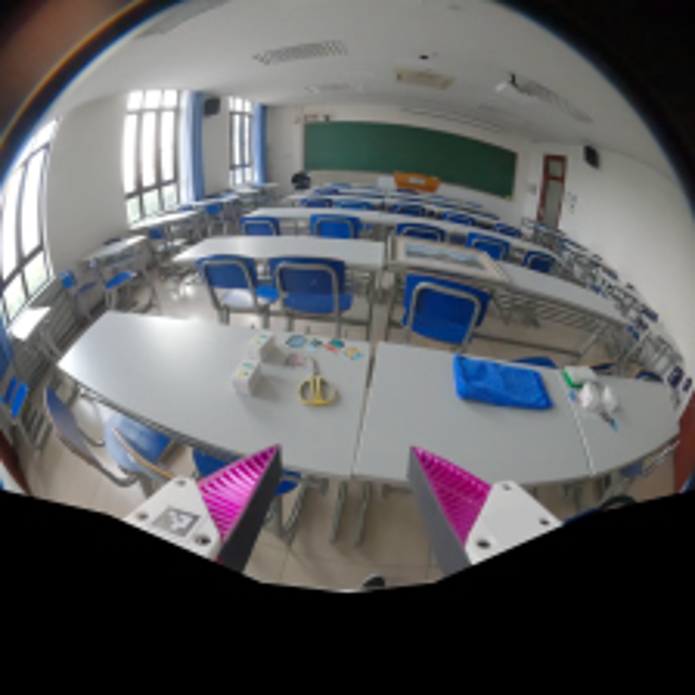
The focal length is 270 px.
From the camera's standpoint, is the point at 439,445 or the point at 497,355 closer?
the point at 439,445

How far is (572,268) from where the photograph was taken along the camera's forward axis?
10.841 ft

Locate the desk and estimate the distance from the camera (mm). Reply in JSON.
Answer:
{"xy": [218, 389], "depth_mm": 598}

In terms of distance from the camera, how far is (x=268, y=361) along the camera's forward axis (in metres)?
0.683

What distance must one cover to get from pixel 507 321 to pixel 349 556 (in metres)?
2.548

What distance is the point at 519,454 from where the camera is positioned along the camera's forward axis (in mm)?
473

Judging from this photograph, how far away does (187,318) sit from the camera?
92.33 inches

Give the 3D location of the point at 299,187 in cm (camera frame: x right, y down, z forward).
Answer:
(-109.9, -359.4, 532.9)

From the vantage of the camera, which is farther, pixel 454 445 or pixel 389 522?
pixel 389 522

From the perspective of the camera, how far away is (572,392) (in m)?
0.607

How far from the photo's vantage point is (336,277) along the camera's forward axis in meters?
1.233

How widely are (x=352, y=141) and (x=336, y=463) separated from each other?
22.836 ft

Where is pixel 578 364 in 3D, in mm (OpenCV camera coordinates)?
(2048, 160, 1733)

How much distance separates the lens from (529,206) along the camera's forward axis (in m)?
5.078

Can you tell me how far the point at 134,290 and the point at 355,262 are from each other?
131.91 inches

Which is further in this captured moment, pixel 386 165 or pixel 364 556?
pixel 386 165

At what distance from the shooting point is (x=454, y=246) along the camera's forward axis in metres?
1.512

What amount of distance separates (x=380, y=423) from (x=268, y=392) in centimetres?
26.1

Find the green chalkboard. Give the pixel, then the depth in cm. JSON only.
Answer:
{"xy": [404, 150], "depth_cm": 509.0}
